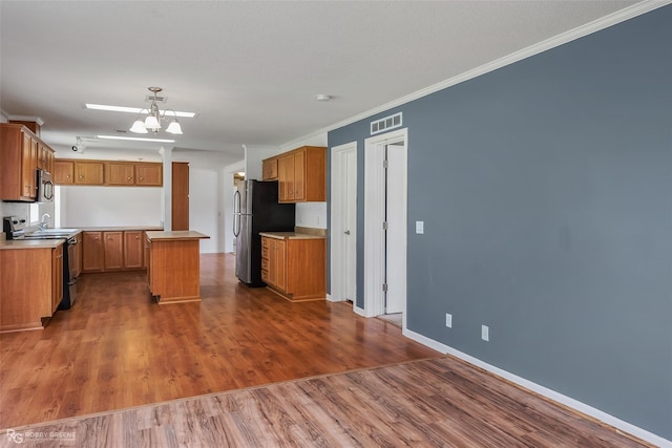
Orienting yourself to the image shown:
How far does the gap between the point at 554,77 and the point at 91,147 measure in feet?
25.1

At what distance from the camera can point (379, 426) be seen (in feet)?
8.28

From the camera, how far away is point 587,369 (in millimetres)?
2672

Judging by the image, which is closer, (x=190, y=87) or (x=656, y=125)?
(x=656, y=125)

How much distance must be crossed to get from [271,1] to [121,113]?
136 inches

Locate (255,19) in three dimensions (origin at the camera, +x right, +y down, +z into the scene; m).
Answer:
(-0.47, -1.20, 2.55)

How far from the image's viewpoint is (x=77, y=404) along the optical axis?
2744 mm

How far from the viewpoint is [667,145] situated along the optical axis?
2.29 m

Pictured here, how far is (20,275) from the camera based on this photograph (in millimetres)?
4305

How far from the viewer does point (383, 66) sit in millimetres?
3395

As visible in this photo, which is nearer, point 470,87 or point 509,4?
point 509,4

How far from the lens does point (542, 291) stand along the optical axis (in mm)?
2943

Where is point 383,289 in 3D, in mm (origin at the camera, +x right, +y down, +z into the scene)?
(566, 771, 5168)

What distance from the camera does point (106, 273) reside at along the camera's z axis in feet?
26.7

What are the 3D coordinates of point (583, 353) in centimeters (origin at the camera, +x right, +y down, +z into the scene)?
(153, 80, 269)

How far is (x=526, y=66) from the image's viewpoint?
307cm

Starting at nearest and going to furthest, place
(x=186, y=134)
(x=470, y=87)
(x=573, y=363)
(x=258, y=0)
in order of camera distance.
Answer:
(x=258, y=0) < (x=573, y=363) < (x=470, y=87) < (x=186, y=134)

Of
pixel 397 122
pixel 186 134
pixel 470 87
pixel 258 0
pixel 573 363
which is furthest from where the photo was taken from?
pixel 186 134

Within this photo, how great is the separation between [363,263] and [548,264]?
249 centimetres

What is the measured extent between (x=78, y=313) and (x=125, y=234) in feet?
11.0

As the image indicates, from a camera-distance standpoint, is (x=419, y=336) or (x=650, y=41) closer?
(x=650, y=41)

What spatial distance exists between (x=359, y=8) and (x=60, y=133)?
584cm

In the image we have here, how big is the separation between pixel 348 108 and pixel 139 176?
228 inches
